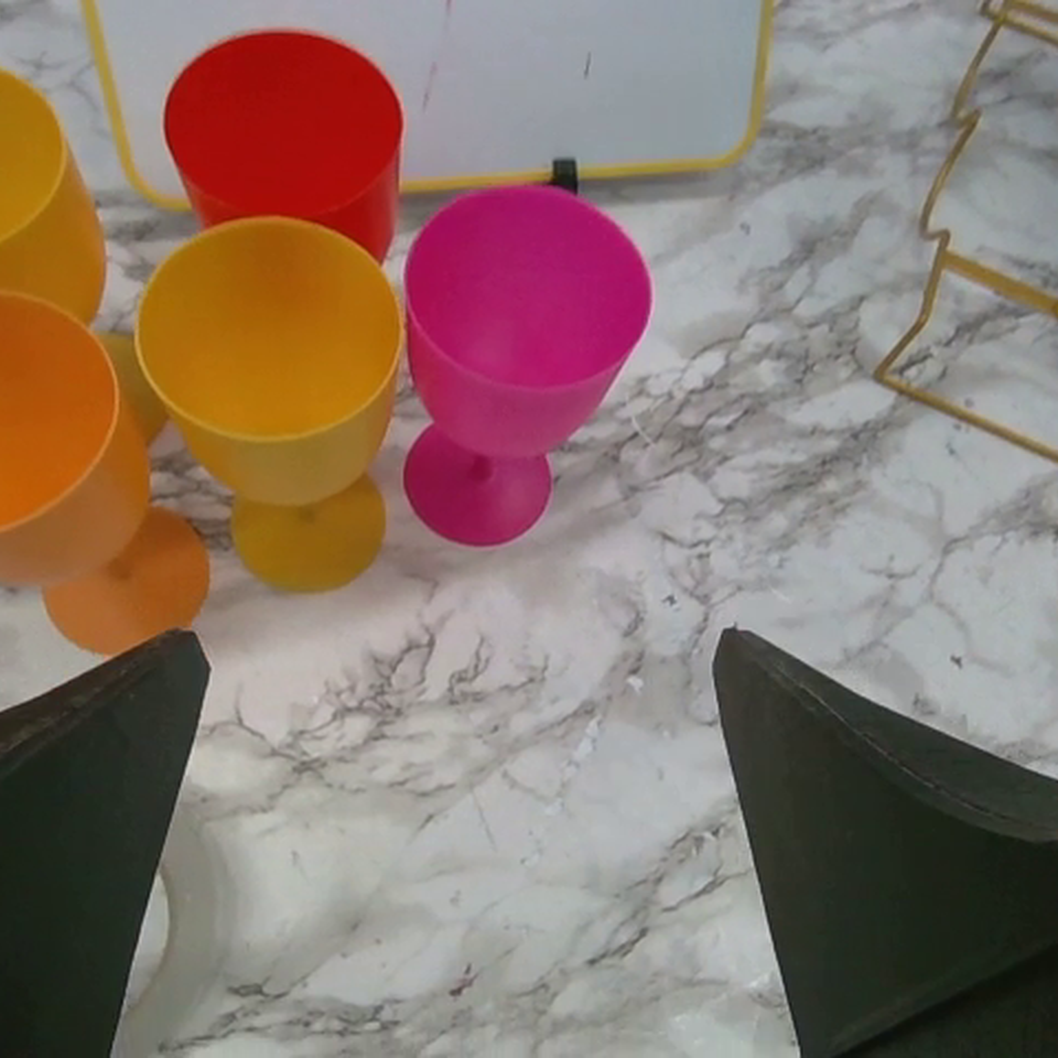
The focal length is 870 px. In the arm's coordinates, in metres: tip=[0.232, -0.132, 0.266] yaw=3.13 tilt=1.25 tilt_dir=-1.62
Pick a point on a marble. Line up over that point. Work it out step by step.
Marble: at (463, 803)
Where the gripper would land: (410, 790)
Error right in the image: about 0.024 m
Error up in the image: about -0.006 m
Image right, in the arm's axes = (cos(yaw), sin(yaw)) = (cos(3.13), sin(3.13)) = (-1.000, 0.012)
Image up, in the arm's axes = (-sin(yaw), cos(yaw)) = (-0.012, -1.000)
Move = error right * image right + error up * image up = 0.024 * (-1.000, 0.012) + (-0.006) * (-0.012, -1.000) = (-0.024, 0.006) m
New position = tip + move = (0.232, -0.132) + (-0.024, 0.006) = (0.208, -0.126) m
Distance to move = sqrt((-0.024)^2 + 0.006^2) = 0.025 m
Lined up to begin with (within 0.02 m)? 0.025 >= 0.02, so no
